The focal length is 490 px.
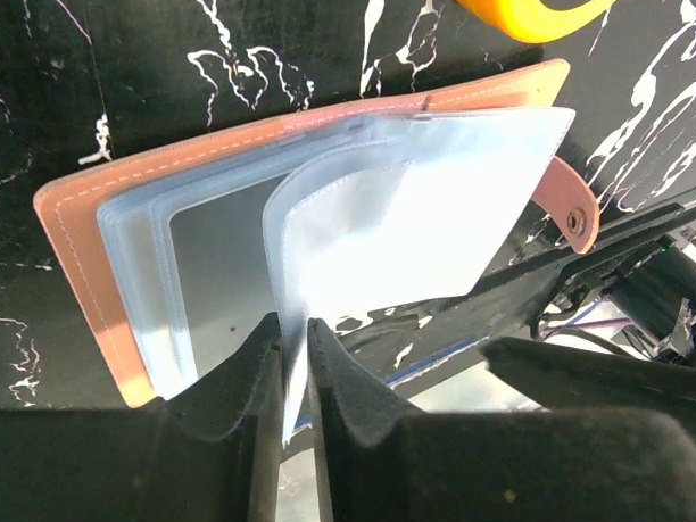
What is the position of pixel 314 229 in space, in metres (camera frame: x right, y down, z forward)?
(-0.010, -0.009, 0.139)

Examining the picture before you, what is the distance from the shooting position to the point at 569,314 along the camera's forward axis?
1.342 ft

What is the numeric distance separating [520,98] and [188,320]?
0.124 meters

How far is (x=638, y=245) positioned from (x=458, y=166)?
288mm

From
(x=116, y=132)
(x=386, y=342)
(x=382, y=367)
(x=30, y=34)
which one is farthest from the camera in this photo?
(x=382, y=367)

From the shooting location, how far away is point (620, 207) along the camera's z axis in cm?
31.9

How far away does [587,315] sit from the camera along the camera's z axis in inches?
17.58

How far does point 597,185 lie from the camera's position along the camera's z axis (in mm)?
270

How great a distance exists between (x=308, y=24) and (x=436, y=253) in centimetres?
10.7

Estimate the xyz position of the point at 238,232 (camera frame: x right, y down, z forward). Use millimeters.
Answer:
(-30, -8, 130)

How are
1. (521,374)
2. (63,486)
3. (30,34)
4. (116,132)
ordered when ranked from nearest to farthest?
(63,486) < (30,34) < (116,132) < (521,374)

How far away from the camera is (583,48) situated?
0.563 ft

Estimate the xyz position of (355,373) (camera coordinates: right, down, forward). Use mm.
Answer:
(1, 23, 100)

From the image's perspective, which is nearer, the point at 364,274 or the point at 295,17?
the point at 295,17

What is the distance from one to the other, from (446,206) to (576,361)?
7.7cm

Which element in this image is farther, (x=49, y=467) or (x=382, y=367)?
(x=382, y=367)

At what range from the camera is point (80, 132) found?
95mm

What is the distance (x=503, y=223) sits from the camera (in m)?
0.191

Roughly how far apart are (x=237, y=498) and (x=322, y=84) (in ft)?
0.314

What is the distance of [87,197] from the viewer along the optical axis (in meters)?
0.101

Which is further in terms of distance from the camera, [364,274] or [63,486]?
[364,274]

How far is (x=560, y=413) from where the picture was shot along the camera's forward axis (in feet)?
0.114

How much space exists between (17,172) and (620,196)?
1.009 ft
